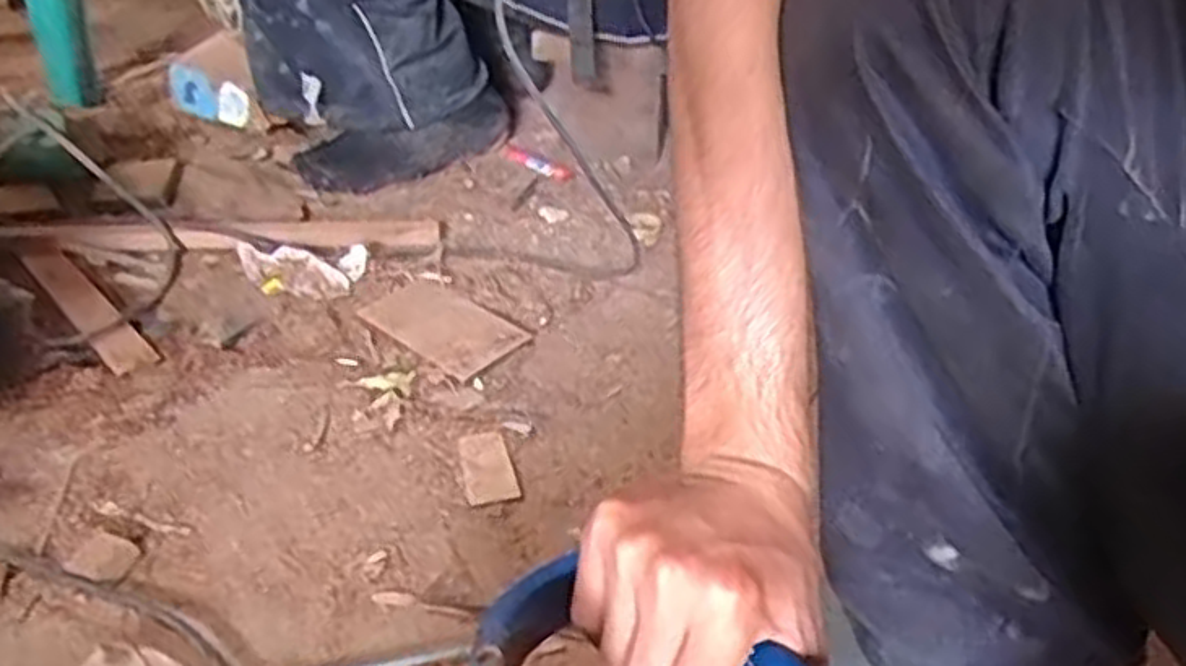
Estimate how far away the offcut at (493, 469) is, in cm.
79.2
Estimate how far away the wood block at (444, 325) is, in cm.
94.5
